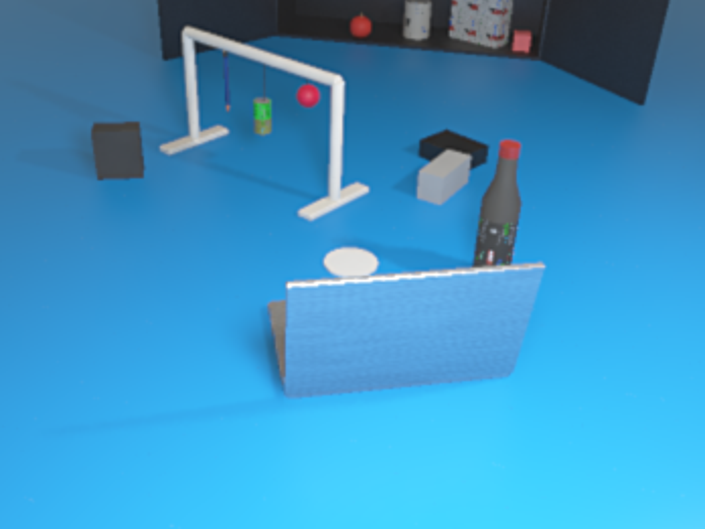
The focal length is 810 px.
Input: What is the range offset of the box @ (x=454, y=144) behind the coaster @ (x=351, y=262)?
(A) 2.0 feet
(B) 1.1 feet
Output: (B)
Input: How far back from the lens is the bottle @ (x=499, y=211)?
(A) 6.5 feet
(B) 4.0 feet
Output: (B)
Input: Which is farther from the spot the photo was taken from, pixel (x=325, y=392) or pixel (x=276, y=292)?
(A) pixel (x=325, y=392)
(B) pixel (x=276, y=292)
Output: (B)
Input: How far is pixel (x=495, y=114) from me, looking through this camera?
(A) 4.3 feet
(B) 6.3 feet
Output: (B)
